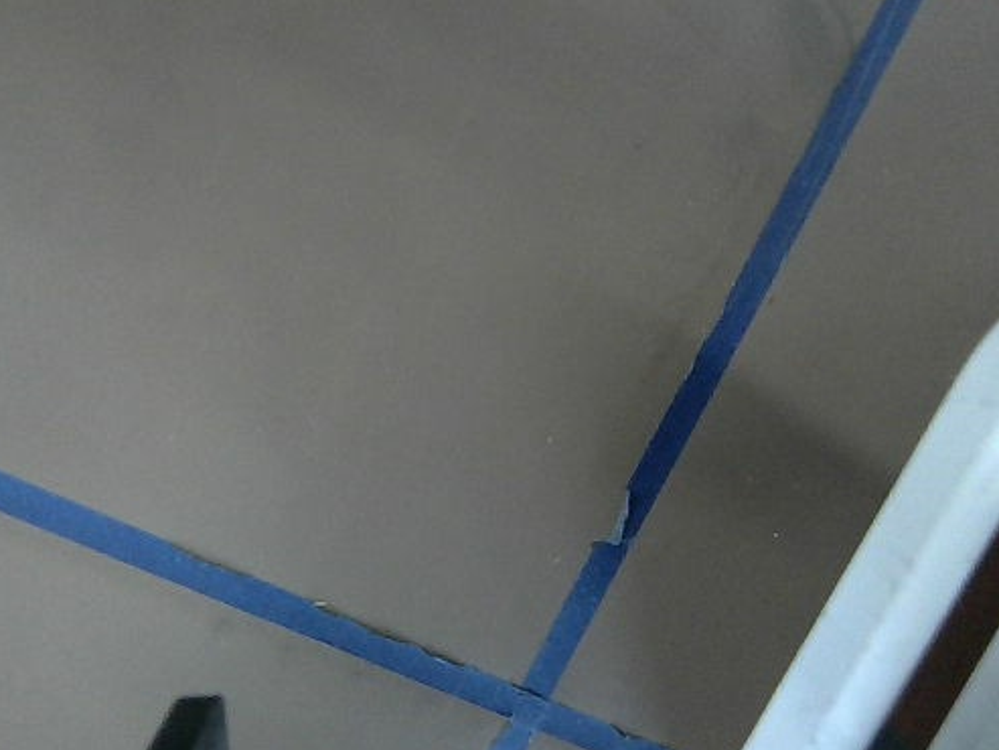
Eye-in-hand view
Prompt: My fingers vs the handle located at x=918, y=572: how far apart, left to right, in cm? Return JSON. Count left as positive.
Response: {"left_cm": -4.9}

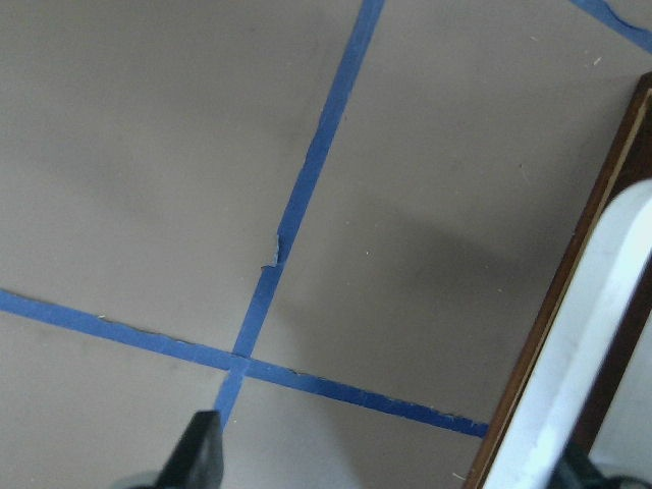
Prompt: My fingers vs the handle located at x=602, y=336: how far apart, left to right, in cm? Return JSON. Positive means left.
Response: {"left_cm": -6.7}

